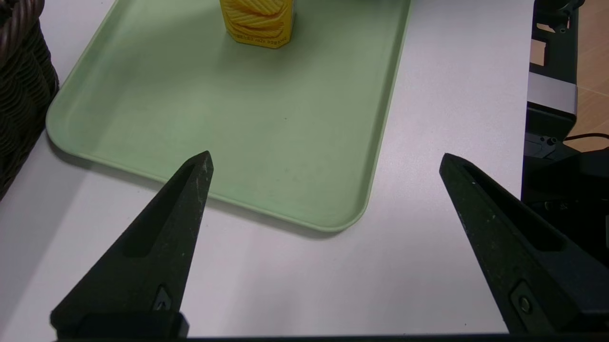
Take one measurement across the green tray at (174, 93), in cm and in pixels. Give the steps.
True size ≈ 27.4 cm
Edges: (83, 53), (385, 120)
Apparent size = √((385 − 83)² + (120 − 53)²) = 309 px
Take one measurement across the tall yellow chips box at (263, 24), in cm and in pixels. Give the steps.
True size ≈ 6.1 cm
Edges: (225, 24), (292, 24)
Apparent size = 292 − 225 = 67 px
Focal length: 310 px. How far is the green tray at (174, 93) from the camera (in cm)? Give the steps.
Distance from the camera = focal length × true size ÷ apparent size = 310 × 27.4 ÷ 309 = 27.5 cm
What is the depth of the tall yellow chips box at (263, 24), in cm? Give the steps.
Distance from the camera = focal length × true size ÷ apparent size = 310 × 6.1 ÷ 67 = 28.2 cm
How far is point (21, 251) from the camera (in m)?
0.23
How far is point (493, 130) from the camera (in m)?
0.29
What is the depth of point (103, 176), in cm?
24.8
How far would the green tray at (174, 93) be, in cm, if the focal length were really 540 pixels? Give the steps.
Distance from the camera = focal length × true size ÷ apparent size = 540 × 27.4 ÷ 309 = 47.9 cm
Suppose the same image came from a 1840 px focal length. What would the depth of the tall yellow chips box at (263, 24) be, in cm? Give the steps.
Distance from the camera = focal length × true size ÷ apparent size = 1840 × 6.1 ÷ 67 = 167.5 cm
